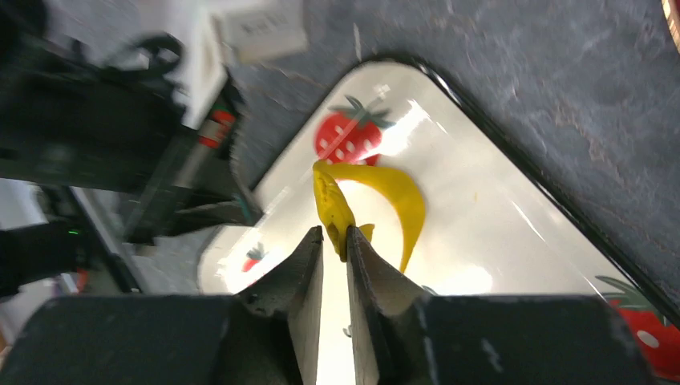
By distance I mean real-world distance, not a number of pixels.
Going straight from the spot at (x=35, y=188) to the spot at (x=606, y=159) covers 57.1 cm.
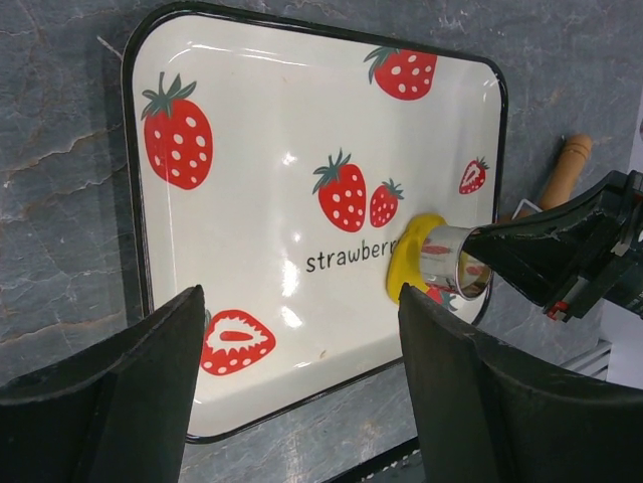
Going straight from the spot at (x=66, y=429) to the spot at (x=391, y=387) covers 38.6 cm.
